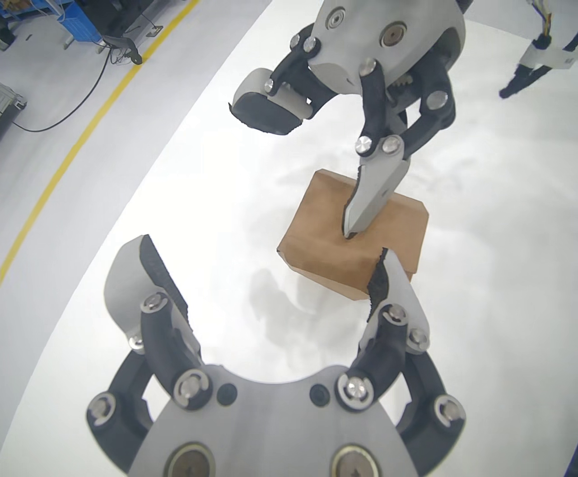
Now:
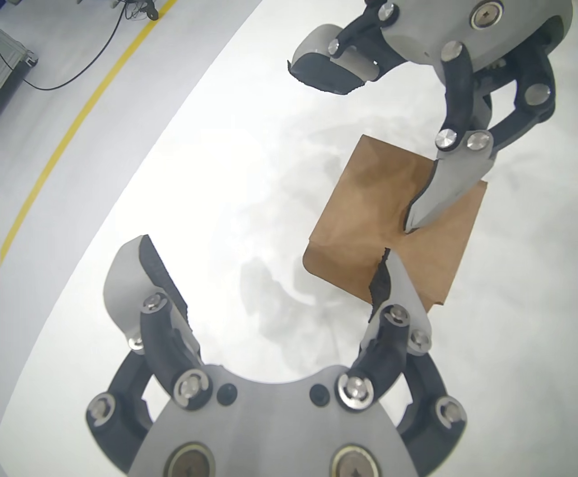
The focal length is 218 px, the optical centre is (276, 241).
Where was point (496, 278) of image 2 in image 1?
[434, 276]
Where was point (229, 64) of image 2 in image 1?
[202, 113]
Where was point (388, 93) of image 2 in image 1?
[332, 130]
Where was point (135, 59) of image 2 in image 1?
[122, 100]
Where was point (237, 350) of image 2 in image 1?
[218, 361]
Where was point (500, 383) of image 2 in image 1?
[451, 370]
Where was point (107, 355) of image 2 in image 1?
[101, 378]
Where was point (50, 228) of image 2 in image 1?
[41, 265]
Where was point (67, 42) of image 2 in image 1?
[55, 86]
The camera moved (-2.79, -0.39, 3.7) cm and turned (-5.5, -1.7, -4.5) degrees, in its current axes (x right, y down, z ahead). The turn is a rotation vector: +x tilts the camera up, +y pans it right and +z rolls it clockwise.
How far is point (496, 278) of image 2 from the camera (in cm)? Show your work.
In image 1: (434, 276)
Lens distortion: too large to triangulate
Depth ≈ 18.3 cm
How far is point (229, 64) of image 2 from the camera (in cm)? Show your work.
In image 1: (202, 113)
Lens distortion: too large to triangulate
Depth ≈ 27.8 cm
